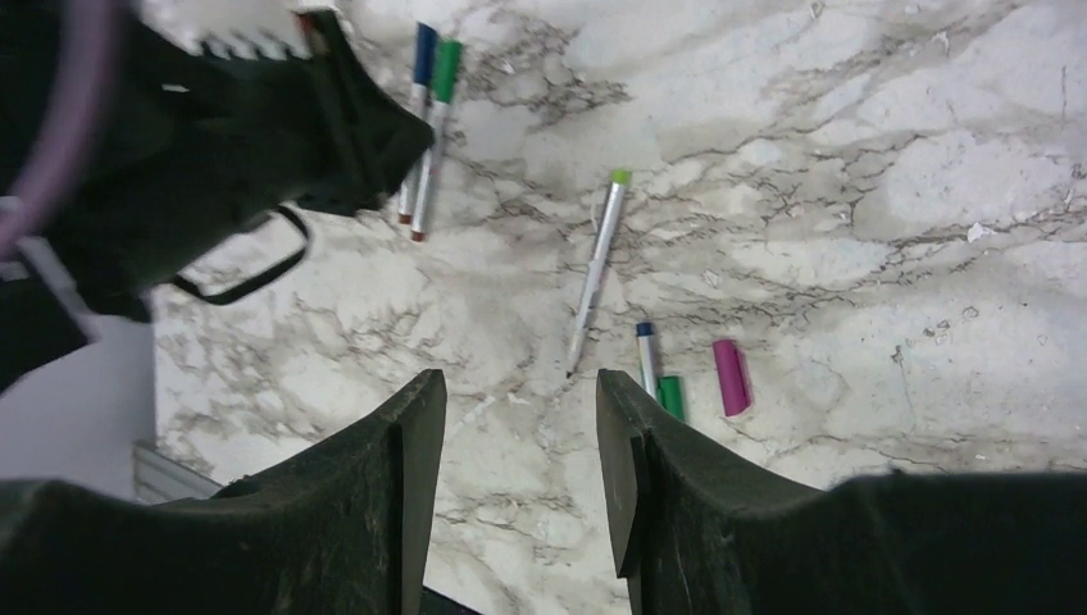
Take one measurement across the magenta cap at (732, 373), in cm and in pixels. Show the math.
Actual size: about 4.1 cm
Edge pixels: (726, 340), (739, 413)
Size in the image = sqrt((739 - 726)^2 + (413 - 340)^2) = 74 px
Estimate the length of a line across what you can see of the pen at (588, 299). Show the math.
Actual size: about 13.2 cm
Edge pixels: (570, 374), (622, 169)
Size in the image = sqrt((622 - 570)^2 + (374 - 169)^2) = 211 px
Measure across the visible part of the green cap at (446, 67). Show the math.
Actual size: about 4.0 cm
Edge pixels: (441, 101), (451, 40)
Size in the image = sqrt((451 - 441)^2 + (101 - 40)^2) = 62 px
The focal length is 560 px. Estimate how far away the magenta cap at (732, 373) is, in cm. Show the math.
Depth = focal length * actual size / size in the image = 560 * 4.1 / 74 = 31.0 cm
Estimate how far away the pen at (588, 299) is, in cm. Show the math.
Depth = focal length * actual size / size in the image = 560 * 13.2 / 211 = 35.0 cm
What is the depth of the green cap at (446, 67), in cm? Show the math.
Depth = focal length * actual size / size in the image = 560 * 4.0 / 62 = 36.1 cm
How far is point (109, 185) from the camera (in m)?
0.197
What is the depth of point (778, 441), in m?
0.305
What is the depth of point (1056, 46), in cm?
23.5
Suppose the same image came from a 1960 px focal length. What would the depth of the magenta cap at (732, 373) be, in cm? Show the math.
Depth = focal length * actual size / size in the image = 1960 * 4.1 / 74 = 108.6 cm
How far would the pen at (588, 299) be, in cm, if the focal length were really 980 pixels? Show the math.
Depth = focal length * actual size / size in the image = 980 * 13.2 / 211 = 61.3 cm
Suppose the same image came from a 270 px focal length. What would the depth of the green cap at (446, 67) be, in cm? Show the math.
Depth = focal length * actual size / size in the image = 270 * 4.0 / 62 = 17.4 cm
